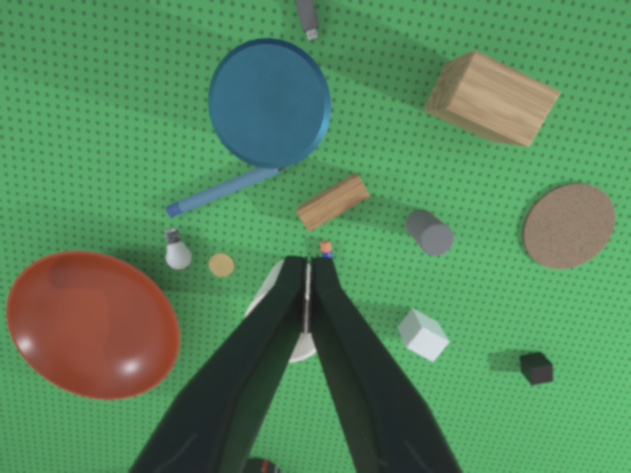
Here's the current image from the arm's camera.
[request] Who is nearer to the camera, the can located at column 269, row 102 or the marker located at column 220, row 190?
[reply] Going with the can.
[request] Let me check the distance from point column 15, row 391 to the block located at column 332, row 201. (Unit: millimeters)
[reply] I'd say 423 millimeters.
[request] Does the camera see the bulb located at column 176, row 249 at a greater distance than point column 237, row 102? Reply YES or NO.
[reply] YES.
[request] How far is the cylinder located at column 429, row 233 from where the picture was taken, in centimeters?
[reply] The camera is 29.5 centimeters from the cylinder located at column 429, row 233.
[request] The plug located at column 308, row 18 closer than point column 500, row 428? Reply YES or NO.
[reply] YES.
